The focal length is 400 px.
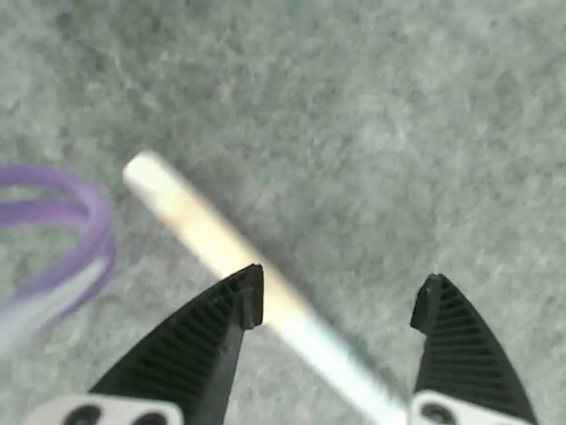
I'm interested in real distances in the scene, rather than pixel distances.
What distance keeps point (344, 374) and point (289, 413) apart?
0.033m

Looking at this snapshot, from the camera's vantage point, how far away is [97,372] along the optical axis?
0.498 ft

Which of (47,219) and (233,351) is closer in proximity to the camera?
(233,351)

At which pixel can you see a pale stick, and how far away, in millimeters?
(208, 235), 127 millimeters

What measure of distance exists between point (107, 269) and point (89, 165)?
0.036 m

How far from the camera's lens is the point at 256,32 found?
0.113 meters

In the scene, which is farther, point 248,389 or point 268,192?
point 248,389

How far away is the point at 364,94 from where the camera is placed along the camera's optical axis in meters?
0.119

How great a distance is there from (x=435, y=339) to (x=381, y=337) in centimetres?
5.7

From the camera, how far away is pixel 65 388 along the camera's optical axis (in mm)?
154

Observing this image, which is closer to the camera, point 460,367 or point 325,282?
point 460,367

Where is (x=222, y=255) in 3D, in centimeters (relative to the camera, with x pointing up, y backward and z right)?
(-1.4, -12.9, -2.2)

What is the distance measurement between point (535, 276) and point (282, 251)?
89mm

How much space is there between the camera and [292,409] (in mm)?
159

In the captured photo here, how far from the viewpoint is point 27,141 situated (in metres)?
0.121

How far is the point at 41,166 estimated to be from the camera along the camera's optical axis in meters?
0.124

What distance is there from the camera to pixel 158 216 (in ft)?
0.428

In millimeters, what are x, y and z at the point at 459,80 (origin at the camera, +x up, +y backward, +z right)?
(39, -119, 50)
